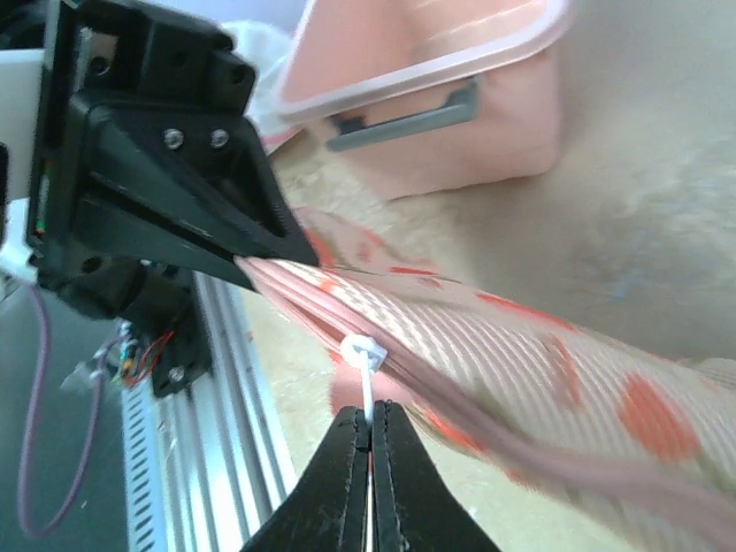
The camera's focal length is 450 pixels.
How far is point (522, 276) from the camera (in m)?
0.340
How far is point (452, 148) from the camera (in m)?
0.346
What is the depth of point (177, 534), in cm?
36.8
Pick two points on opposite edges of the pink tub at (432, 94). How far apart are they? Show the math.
True size ≈ 20.5 cm
Edges: (277, 99), (559, 99)
Size in the image = 559 − 277 = 282 px
